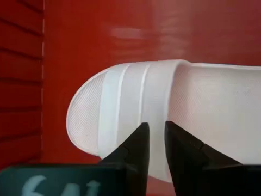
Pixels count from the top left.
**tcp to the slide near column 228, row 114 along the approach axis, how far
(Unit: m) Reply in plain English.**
Looking down the gripper's axis, the fingertips are behind the slide near column 228, row 114 by 0.041 m.

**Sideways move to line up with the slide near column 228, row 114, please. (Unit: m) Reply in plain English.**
Compared with the fingertips, the slide near column 228, row 114 sits off to the side by 0.064 m right.

